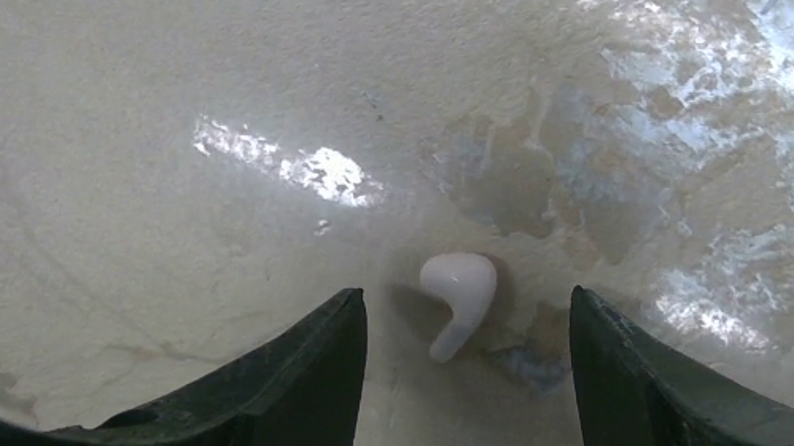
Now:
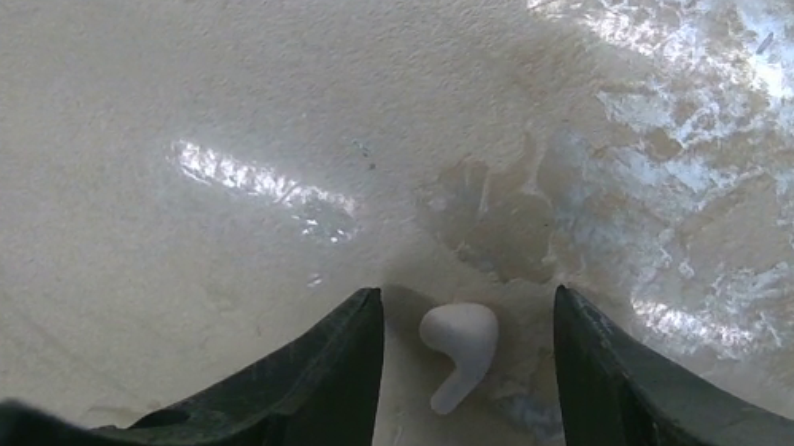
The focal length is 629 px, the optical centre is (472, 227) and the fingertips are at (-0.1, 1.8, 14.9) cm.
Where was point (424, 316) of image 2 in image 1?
[425, 264]
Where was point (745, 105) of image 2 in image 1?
[747, 66]
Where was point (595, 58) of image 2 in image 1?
[600, 15]
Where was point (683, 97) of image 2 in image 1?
[686, 57]
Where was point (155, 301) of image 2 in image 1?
[169, 244]
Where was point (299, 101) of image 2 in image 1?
[312, 51]
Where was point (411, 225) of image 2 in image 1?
[416, 176]
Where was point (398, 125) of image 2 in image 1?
[407, 77]
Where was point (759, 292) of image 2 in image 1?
[756, 253]
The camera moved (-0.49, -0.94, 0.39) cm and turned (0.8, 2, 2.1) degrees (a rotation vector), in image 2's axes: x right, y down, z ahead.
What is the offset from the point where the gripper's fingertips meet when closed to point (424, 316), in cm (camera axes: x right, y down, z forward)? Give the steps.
In image 1: (425, 264)
Lens distortion: small
With the camera's turn undone = (425, 264) rotated by (-0.8, -2, -2.1) degrees = (404, 275)
Shift in y = 275 - 316 = -41 px
Pixels from centre = 275 - 227 = 48 px
Depth = (focal length * move down - pixels from centre * move ahead) / shift = (629 * (-0.94) - 48 * 0.39) / (-41) = (-591.26 - 18.72) / (-41) = -609.98 / (-41) = 14.9 cm
Right of the camera = (x - centre x) * depth / focal length = (424 - 472) * 14.9 / 629 = -1.1 cm
Down from the camera = (y - centre y) * depth / focal length = (316 - 227) * 14.9 / 629 = 2.1 cm
From the fingertips = (right, down, depth) - fingertips = (-1.1, 2.1, 14.9) - (-0.1, 1.8, 14.9) = (-1.0, 0.3, 0.0) cm
Would the fingertips close on that exact spot? yes
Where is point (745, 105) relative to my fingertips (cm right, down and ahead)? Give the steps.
In image 1: (747, 66)
Lens distortion: small
With the camera's turn undone = (747, 66) rotated by (-0.8, -2, -2.1) degrees = (715, 68)
Shift in y = 68 - 105 = -37 px
Pixels from centre = 68 - 227 = -159 px
Depth = (focal length * move down - pixels from centre * move ahead) / shift = (629 * (-0.94) - (-159) * 0.39) / (-37) = (-591.26 - (-62.01)) / (-37) = -529.25 / (-37) = 14.3 cm
Right of the camera = (x - centre x) * depth / focal length = (745 - 472) * 14.3 / 629 = 6.2 cm
Down from the camera = (y - centre y) * depth / focal length = (105 - 227) * 14.3 / 629 = -2.8 cm
From the fingertips = (right, down, depth) - fingertips = (6.2, -2.8, 14.3) - (-0.1, 1.8, 14.9) = (6.3, -4.6, -0.6) cm
Would the fingertips close on that exact spot? no
